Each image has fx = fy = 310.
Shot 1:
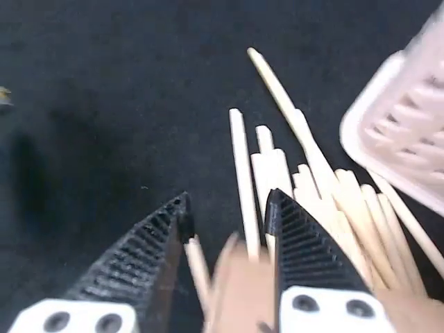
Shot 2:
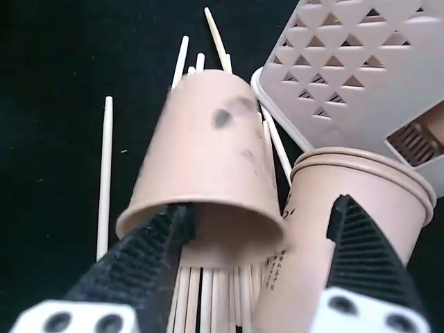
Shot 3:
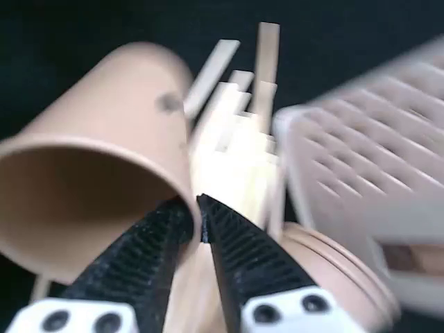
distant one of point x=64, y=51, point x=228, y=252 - Point x=64, y=51
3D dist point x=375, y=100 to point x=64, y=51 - 0.18 meters
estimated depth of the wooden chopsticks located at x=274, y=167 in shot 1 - 0.18 meters
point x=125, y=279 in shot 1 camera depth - 0.09 meters
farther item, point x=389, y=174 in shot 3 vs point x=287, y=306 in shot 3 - Point x=389, y=174 in shot 3
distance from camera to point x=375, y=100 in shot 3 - 0.18 meters
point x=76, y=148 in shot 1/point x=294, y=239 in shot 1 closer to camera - Point x=294, y=239 in shot 1
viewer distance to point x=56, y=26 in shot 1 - 0.24 meters
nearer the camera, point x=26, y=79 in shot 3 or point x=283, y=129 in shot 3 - Point x=26, y=79 in shot 3
